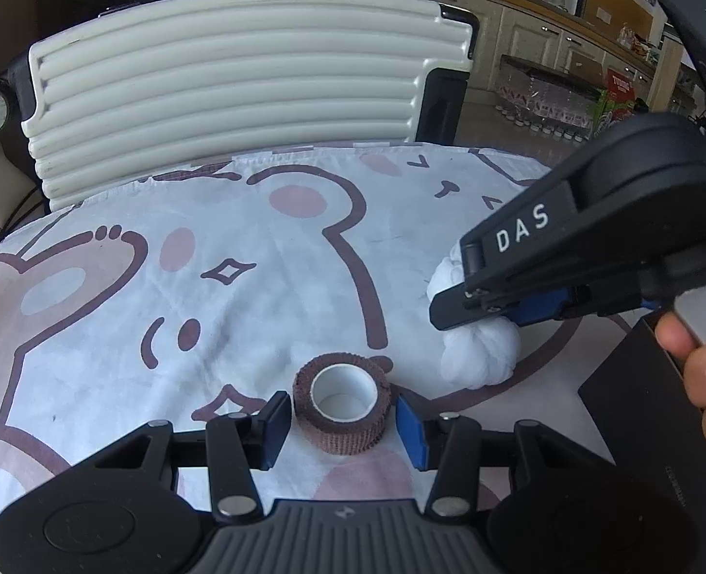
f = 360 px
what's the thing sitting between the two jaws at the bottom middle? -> a brown roll with a white core
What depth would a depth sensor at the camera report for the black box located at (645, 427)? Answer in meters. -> 0.133 metres from the camera.
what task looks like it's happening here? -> picking up items with hand-held grippers
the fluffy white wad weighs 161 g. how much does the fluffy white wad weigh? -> the fluffy white wad weighs 161 g.
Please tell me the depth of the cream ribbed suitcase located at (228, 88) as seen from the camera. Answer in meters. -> I'd estimate 0.289 metres.
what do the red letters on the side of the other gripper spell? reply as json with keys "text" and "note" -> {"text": "DAS", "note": "the letters are white, not red"}
